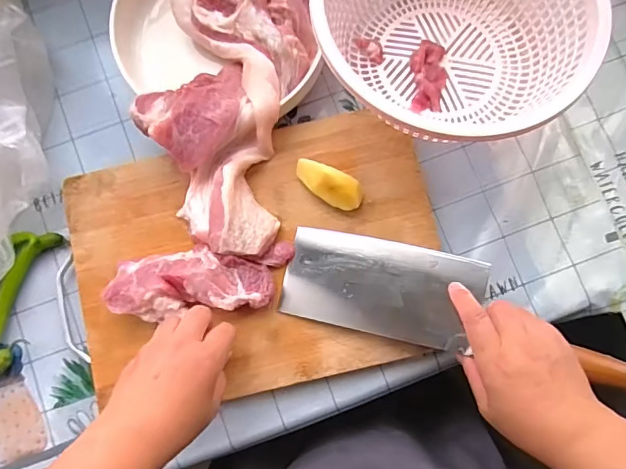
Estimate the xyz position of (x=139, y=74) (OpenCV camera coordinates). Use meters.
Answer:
(-0.166, -0.154, 0.494)

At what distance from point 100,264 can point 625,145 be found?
0.518 meters

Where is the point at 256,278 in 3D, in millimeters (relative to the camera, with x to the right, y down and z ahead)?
(-49, 40, 441)

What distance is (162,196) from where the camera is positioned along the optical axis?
47.5cm

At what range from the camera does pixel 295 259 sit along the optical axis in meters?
0.457

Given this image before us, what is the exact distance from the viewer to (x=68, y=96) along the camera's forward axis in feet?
1.699

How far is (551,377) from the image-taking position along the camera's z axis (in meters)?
0.341

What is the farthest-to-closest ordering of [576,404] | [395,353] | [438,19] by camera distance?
[438,19], [395,353], [576,404]

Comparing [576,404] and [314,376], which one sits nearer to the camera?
[576,404]

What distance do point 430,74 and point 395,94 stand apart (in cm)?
3.8

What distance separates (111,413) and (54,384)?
0.167 m

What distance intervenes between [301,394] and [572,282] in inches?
10.86

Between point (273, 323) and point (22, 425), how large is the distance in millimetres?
260

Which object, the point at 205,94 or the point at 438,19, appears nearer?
the point at 205,94

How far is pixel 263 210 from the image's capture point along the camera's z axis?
0.452 meters

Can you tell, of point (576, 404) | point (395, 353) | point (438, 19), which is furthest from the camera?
point (438, 19)

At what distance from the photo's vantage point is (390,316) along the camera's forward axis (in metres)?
0.431

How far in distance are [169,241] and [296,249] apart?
119mm

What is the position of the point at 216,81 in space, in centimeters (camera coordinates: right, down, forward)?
(-8.5, -13.7, 45.4)

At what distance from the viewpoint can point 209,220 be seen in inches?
17.37

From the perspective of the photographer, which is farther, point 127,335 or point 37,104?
point 37,104

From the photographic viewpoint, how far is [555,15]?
17.35 inches

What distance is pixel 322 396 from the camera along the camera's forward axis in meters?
0.456
